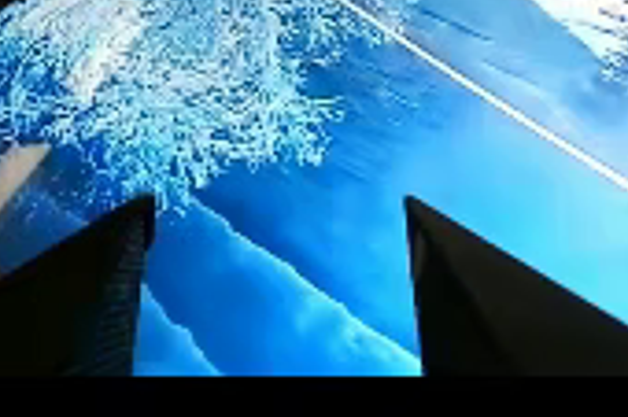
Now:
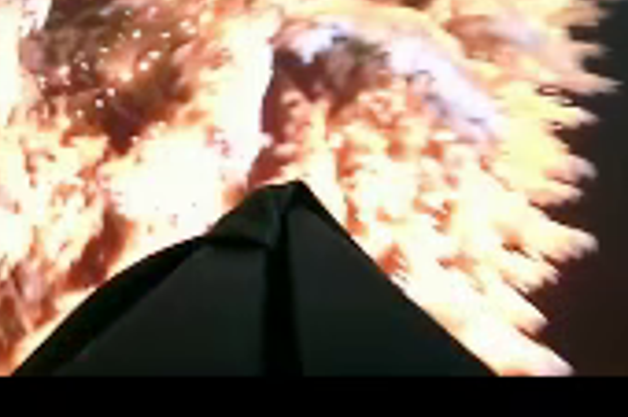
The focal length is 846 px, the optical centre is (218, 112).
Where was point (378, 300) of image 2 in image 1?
on the gripper
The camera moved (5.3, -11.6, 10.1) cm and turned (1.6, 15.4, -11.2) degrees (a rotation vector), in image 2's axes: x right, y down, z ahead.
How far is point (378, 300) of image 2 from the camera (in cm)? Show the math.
In image 1: it moves with the camera, so can't triangulate
Depth by eye ≈ 12.3 cm
